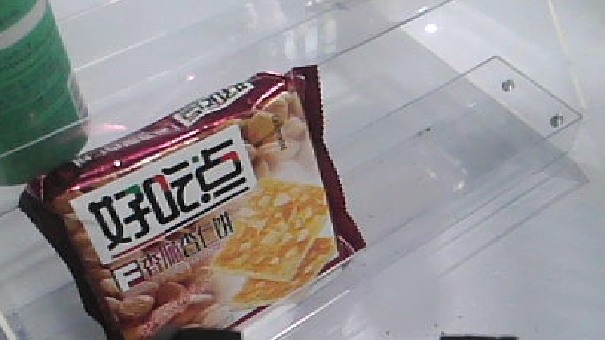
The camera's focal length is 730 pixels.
**Question:** Find the true width of the brown-red snack packet.
**Answer:** 136 mm

**Question:** How much distance separates the camera from the brown-red snack packet?
**Answer:** 336 mm

